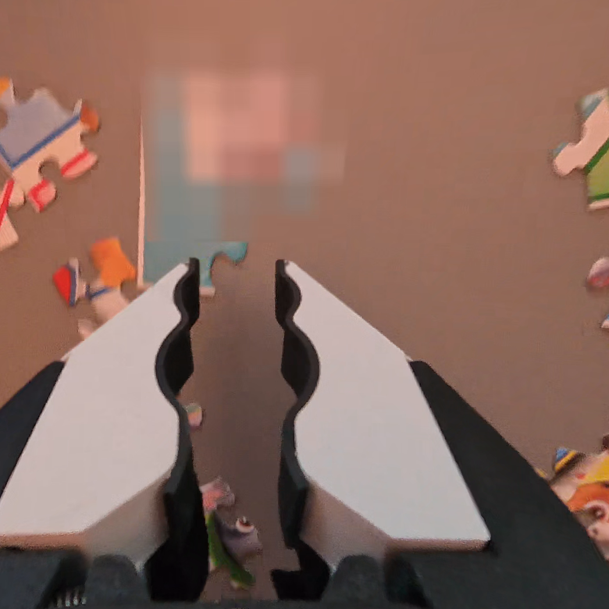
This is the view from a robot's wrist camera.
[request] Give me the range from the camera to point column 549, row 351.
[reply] Estimated at 19.7 cm.
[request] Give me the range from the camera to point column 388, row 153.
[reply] Estimated at 18.4 cm.
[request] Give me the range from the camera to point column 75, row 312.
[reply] Estimated at 18.7 cm.
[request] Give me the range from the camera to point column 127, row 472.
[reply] Estimated at 6.8 cm.
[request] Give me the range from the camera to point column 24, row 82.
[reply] Estimated at 17.4 cm.
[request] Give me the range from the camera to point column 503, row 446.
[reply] Estimated at 8.1 cm.
